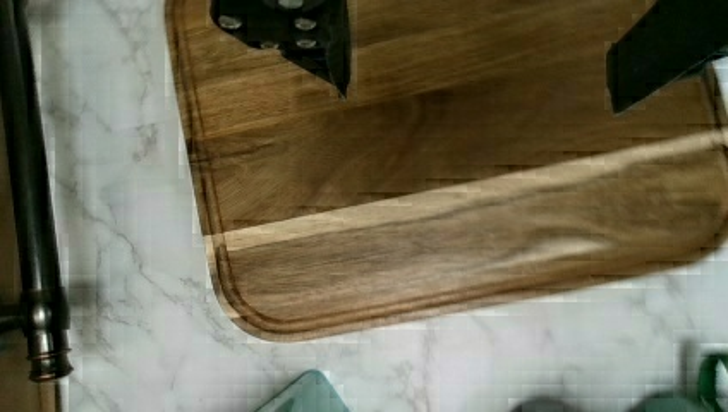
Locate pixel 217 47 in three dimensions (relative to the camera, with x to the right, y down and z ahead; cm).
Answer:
(-12.0, -11.8, 41.1)

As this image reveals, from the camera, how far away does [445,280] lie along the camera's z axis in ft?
1.266

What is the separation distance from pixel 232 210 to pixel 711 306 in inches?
14.10

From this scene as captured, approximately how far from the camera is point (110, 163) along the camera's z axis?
0.422 metres

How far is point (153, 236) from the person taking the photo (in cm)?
41.4

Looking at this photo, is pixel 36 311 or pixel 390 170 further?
pixel 390 170

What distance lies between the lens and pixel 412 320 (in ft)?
1.274

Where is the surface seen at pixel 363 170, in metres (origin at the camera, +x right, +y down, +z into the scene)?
(-0.007, -0.022, 0.395)

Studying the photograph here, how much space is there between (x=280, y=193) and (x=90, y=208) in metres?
0.156

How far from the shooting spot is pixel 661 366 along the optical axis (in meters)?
0.384

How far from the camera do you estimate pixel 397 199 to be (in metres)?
0.391

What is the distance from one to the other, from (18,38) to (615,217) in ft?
1.391

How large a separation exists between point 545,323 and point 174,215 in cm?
29.3

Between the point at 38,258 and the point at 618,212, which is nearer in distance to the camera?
the point at 38,258

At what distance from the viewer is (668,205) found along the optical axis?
0.384m

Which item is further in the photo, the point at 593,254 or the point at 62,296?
the point at 593,254

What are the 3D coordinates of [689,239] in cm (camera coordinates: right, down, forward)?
(22.9, 2.8, 38.4)

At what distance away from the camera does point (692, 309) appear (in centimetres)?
38.5

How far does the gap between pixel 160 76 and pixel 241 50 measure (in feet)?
0.235

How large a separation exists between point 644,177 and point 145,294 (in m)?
0.384

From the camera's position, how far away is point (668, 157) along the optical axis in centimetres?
38.6
